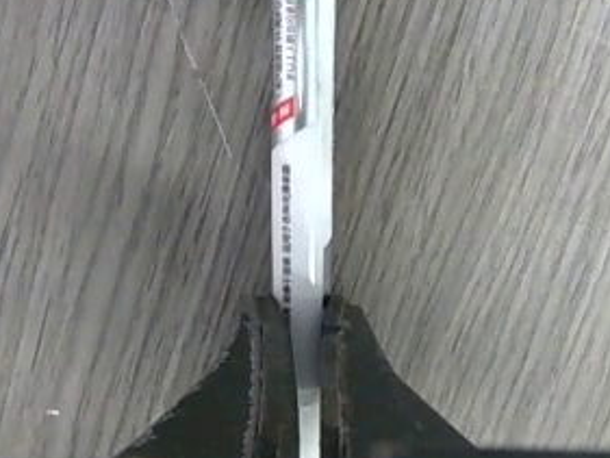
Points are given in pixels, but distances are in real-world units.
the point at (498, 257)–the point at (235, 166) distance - 0.049 m.
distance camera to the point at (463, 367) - 0.154 m.
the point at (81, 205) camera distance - 0.154 m.
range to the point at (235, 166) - 0.150 m.
